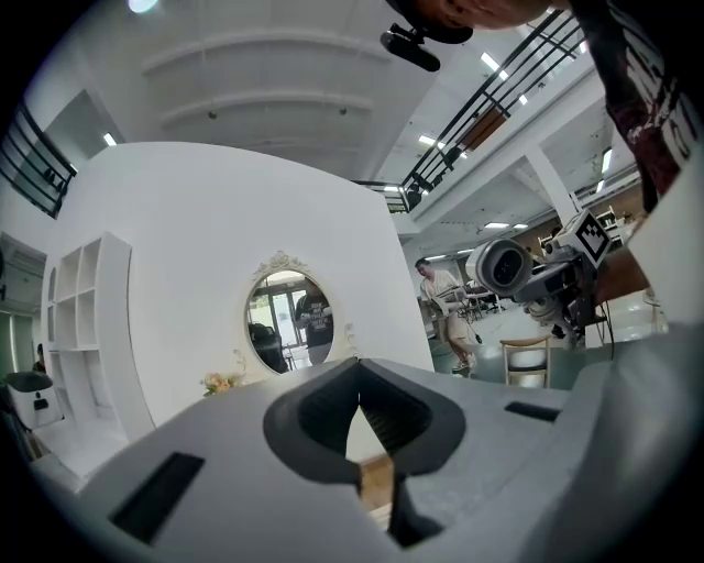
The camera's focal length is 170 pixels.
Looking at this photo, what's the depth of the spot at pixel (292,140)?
The depth of the spot at pixel (292,140) is 337.6 cm.
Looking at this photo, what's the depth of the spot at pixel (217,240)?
The depth of the spot at pixel (217,240) is 74.8 cm.
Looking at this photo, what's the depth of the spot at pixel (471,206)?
The depth of the spot at pixel (471,206) is 272.2 cm.
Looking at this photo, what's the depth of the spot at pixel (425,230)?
The depth of the spot at pixel (425,230) is 346.5 cm.
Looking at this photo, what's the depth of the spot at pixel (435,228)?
The depth of the spot at pixel (435,228) is 349.0 cm.
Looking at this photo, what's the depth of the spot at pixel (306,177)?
The depth of the spot at pixel (306,177) is 103.0 cm.
